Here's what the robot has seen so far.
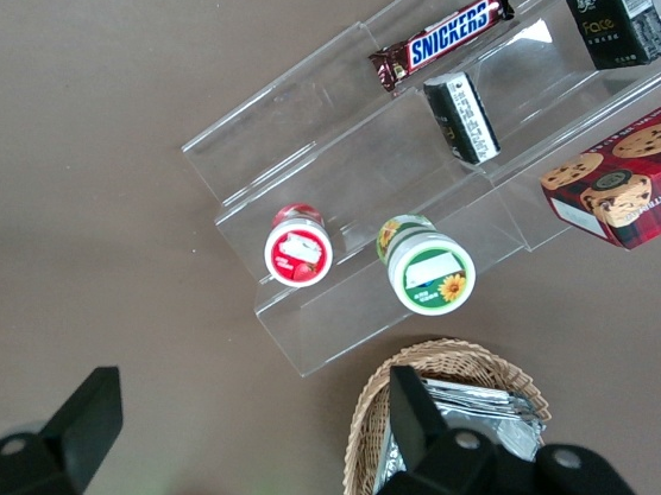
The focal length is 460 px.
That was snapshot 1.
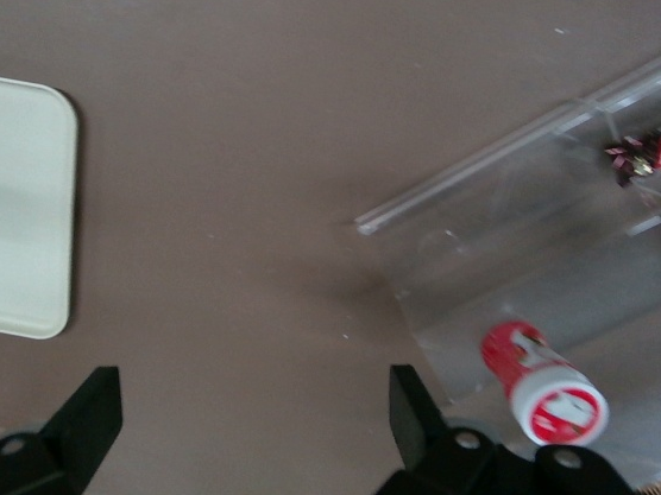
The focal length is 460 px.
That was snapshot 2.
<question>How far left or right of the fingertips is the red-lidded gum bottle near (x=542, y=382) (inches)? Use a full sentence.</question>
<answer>In the left-right direction, the red-lidded gum bottle near (x=542, y=382) is displaced from the claw by 7.0 inches right.</answer>
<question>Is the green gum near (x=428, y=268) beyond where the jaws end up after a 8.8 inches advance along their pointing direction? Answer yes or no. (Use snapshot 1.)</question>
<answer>no</answer>
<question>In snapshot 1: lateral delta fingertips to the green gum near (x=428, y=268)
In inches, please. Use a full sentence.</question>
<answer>The left/right gap between the gripper fingers and the green gum near (x=428, y=268) measures 4.1 inches right.</answer>
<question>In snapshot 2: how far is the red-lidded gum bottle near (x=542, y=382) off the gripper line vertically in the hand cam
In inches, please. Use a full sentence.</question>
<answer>In the end effector frame, the vertical misalignment between the approach axis and the red-lidded gum bottle near (x=542, y=382) is 3.0 inches down.</answer>
